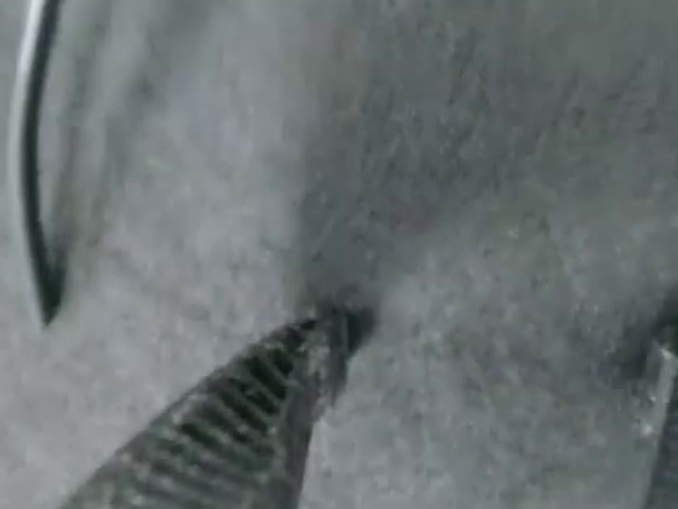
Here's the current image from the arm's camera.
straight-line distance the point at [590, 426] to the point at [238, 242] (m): 0.064
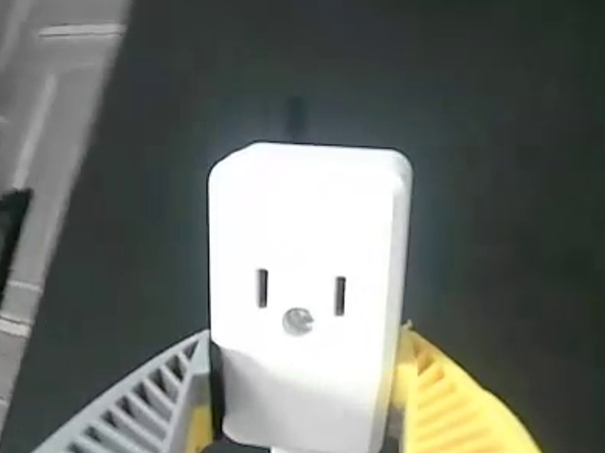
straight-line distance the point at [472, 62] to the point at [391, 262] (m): 0.280
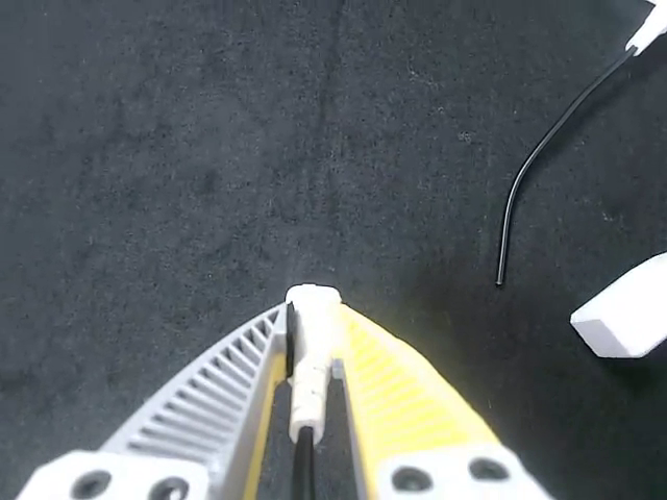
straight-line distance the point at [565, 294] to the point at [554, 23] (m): 0.135
